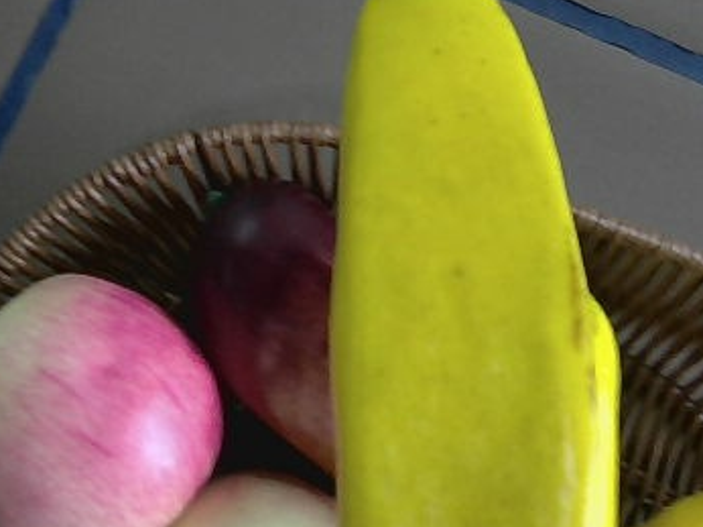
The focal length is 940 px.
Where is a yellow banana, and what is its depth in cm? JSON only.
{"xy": [470, 338], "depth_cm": 10.4}
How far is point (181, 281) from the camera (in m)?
0.316
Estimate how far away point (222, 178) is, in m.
0.298
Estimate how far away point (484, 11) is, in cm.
13.8
